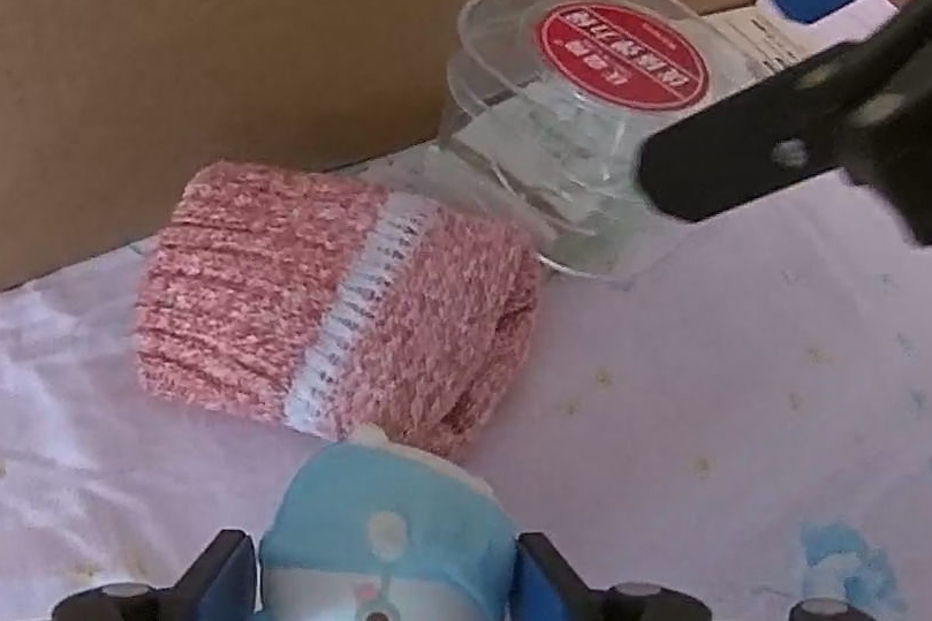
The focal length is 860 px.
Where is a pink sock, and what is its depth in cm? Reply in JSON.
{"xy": [330, 311], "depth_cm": 17.8}
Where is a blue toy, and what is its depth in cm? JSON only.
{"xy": [385, 585], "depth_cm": 12.7}
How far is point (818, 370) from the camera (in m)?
0.208
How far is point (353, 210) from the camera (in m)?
0.191
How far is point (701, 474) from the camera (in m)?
0.190
